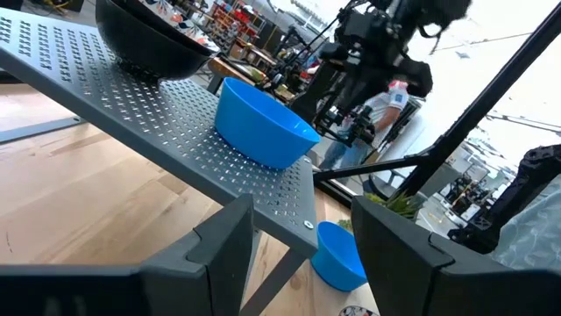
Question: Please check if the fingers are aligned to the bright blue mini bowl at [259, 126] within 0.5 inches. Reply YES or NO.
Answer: NO

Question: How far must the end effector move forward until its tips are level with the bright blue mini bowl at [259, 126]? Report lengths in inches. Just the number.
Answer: 6.4

